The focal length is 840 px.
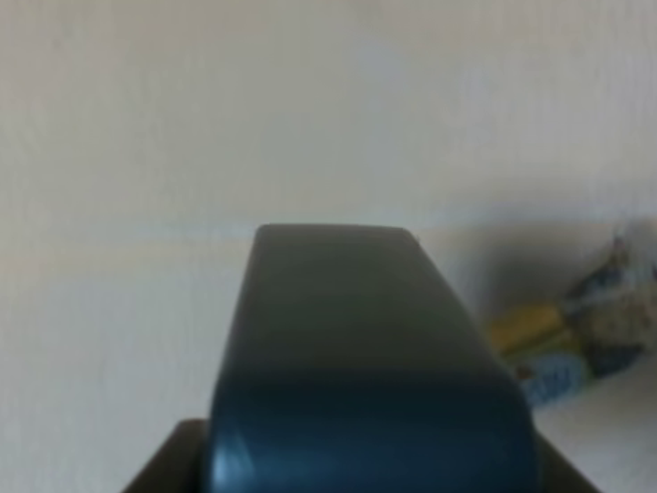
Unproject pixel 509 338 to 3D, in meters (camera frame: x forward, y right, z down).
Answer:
(0.295, 0.063, 0.032)

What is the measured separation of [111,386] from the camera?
31.1cm

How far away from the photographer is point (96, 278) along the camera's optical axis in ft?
1.012

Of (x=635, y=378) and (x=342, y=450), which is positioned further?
(x=635, y=378)

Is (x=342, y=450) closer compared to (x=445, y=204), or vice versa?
(x=342, y=450)

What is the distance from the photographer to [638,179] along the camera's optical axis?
0.299 m

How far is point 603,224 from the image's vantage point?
30.0cm

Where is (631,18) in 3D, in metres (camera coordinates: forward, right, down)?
(0.294, 0.103, -0.077)

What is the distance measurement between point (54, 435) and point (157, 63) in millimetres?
142

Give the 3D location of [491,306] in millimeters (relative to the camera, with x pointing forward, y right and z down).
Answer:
(303, 58, 21)

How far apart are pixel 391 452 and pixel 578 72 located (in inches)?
9.28

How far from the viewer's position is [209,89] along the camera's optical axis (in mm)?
301

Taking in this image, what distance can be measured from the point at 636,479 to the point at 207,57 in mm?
215

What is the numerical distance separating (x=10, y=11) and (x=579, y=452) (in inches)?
10.08

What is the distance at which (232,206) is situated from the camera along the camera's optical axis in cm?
30.4

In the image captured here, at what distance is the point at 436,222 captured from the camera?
302 mm

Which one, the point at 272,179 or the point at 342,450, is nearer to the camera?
the point at 342,450

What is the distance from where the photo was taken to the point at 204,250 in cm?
30.6

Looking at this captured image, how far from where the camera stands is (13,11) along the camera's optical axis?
0.301 metres

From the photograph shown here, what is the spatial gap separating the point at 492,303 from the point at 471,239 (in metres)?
0.024

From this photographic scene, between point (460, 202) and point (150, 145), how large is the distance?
0.370ft
